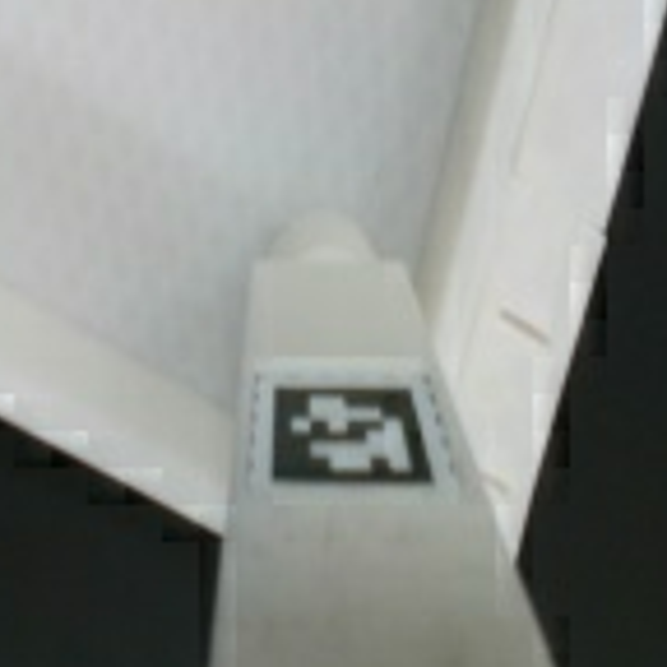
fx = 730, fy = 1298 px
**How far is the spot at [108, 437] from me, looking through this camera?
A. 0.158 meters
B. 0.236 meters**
A

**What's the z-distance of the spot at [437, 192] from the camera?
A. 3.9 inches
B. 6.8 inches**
B

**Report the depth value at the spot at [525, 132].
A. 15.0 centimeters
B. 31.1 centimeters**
A

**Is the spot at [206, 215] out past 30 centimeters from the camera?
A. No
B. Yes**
A

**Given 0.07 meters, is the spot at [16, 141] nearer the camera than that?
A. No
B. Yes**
A

